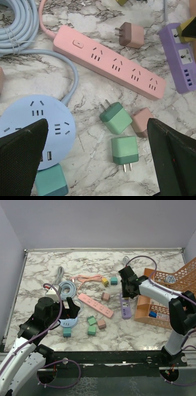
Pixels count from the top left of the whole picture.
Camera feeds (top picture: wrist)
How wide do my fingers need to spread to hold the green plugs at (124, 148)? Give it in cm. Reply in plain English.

The span of the green plugs at (124, 148) from edge to edge is 4.6 cm.

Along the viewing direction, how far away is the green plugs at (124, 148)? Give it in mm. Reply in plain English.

In camera coordinates, the green plugs at (124, 148) has a depth of 305 mm.

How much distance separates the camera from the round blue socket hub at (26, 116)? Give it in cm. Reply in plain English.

The camera sees the round blue socket hub at (26, 116) at a depth of 25.1 cm.

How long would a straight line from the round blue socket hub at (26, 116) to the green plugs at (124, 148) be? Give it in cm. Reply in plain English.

distance from the round blue socket hub at (26, 116) to the green plugs at (124, 148) is roughly 16.6 cm

